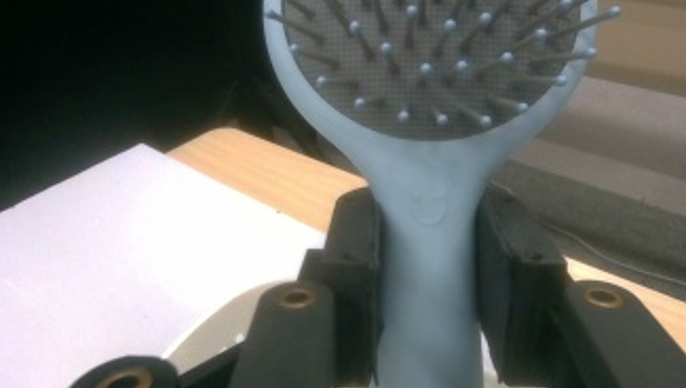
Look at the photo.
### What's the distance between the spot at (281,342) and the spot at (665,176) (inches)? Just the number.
69.4

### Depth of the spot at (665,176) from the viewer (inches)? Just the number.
56.9

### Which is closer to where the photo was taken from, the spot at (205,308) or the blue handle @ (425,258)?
blue handle @ (425,258)

